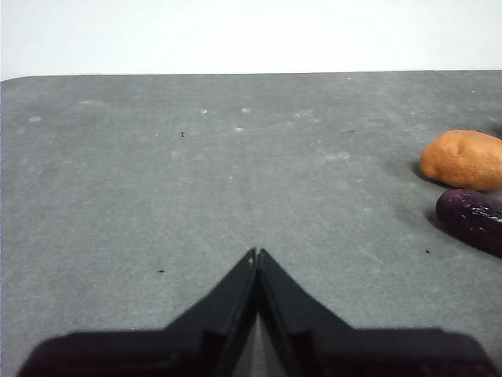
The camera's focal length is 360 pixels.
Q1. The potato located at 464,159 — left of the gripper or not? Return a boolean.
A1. false

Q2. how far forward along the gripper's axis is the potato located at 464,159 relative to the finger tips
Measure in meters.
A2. 0.23

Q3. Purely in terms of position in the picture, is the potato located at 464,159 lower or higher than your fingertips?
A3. higher

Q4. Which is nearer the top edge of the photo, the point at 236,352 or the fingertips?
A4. the fingertips

